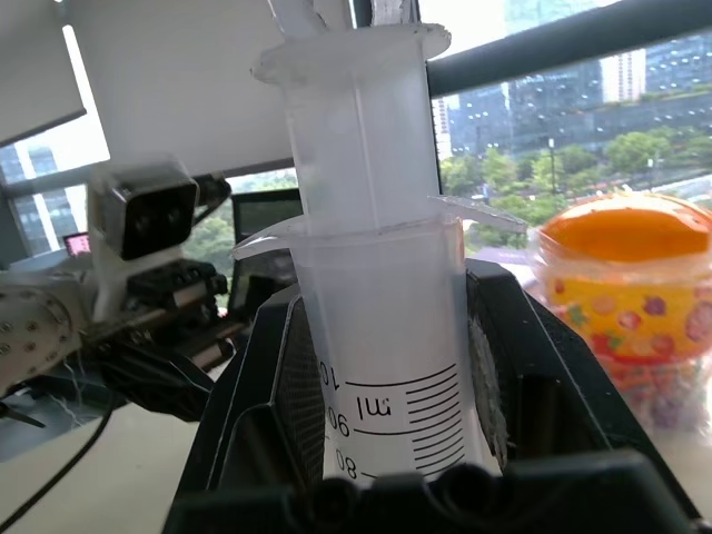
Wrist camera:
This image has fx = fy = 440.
Relative to the camera, the spot at pixel (209, 279) sits at a depth of twenty-four centimetres.
The distance of the spot at pixel (445, 466) from the spot at pixel (68, 264) is about twenty-four centimetres.
The camera sees the spot at pixel (210, 335) at a depth of twenty-three centimetres.
